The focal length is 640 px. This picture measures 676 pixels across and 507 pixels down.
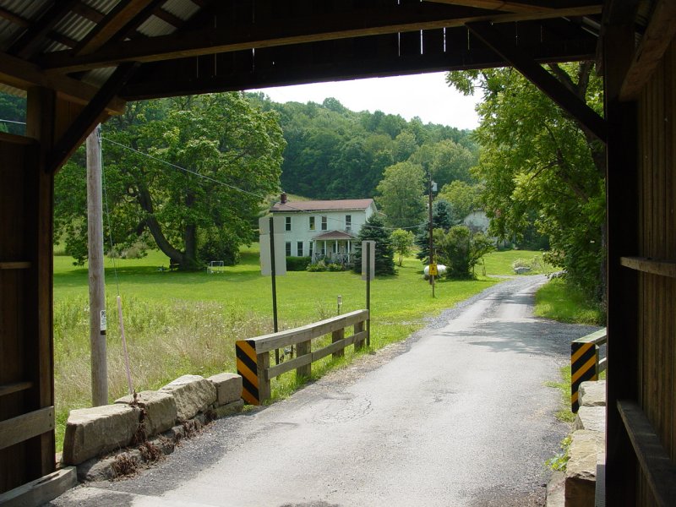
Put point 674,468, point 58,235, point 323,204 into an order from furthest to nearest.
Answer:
point 323,204 → point 58,235 → point 674,468

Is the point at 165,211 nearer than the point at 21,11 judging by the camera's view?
No

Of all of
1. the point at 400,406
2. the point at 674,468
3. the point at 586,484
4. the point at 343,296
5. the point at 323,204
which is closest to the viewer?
the point at 674,468

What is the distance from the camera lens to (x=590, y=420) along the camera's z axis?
6.16 m

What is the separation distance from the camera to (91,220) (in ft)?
31.2

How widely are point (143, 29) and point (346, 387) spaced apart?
651cm

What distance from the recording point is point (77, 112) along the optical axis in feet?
21.8

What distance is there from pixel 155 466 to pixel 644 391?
490 cm

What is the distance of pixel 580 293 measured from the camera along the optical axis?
29.0 metres

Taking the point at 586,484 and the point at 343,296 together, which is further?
the point at 343,296

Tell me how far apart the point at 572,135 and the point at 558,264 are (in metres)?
10.3

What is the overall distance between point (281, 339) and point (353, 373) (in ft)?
8.59

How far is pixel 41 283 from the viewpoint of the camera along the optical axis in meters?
5.93

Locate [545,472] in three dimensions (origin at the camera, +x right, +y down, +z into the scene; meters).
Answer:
(2.09, 2.20, 6.46)

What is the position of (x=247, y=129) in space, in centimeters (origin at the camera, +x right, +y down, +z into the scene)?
(-751, -1024, 5316)

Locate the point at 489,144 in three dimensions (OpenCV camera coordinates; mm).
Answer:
(5886, -4214, 24938)

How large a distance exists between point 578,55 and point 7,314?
225 inches

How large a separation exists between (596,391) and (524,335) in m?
12.1

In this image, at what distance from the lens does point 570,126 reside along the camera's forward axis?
2294cm

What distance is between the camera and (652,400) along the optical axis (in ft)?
11.6

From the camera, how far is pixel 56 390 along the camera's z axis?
9836 mm

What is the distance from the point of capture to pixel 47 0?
5.83 m
